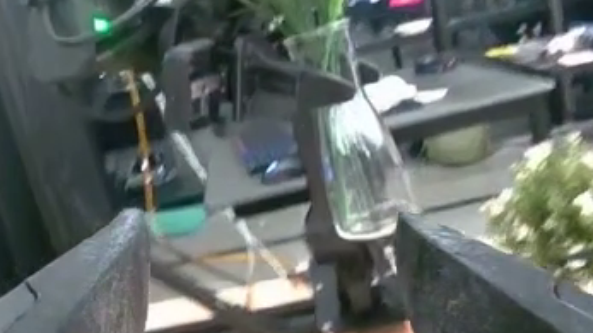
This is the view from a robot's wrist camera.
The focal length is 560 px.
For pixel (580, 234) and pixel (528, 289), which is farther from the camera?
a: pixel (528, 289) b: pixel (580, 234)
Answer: b
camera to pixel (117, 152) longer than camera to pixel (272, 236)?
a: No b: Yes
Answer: b
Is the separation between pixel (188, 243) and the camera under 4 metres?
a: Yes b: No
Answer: a
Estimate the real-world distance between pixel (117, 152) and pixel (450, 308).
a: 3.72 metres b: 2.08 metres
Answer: a
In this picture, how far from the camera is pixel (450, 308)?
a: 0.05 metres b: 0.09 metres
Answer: b
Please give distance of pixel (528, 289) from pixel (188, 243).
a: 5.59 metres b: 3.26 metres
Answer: b
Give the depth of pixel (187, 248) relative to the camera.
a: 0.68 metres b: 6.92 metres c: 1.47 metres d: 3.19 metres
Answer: d
